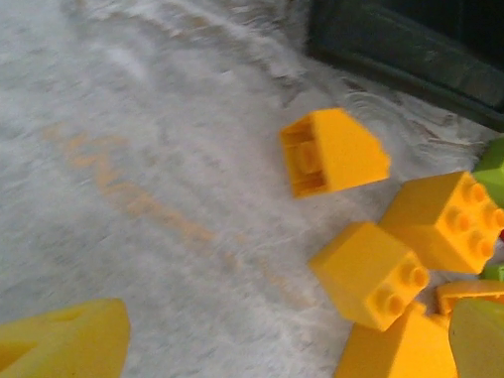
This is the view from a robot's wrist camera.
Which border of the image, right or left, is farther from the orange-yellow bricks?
Left.
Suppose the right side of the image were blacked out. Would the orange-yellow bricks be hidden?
Yes.
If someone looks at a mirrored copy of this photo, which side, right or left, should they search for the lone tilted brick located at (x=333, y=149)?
Left.
